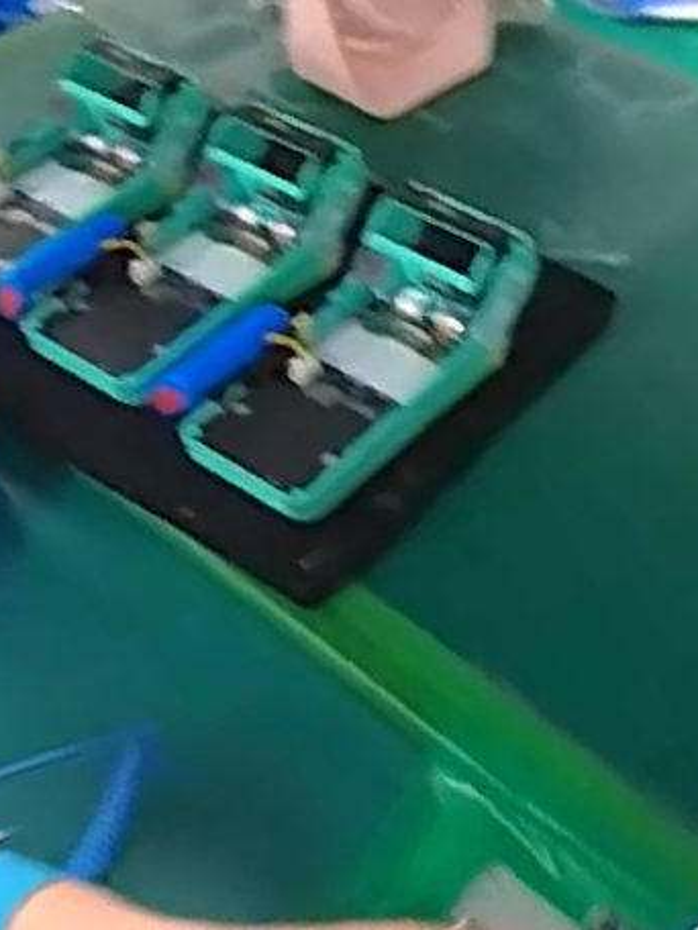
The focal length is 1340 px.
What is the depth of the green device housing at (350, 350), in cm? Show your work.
Edges: (496, 218), (249, 497)
True span ≈ 16.7 cm
Span in pixels = sqrt((496 - 249)^2 + (497 - 218)^2) = 373 px
Distance = focal length * true span / span in pixels = 1340 * 16.7 / 373 = 60.0 cm
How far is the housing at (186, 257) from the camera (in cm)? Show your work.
Edges: (338, 137), (92, 388)
True span ≈ 16.8 cm
Span in pixels = sqrt((338 - 92)^2 + (388 - 137)^2) = 351 px
Distance = focal length * true span / span in pixels = 1340 * 16.8 / 351 = 64.1 cm
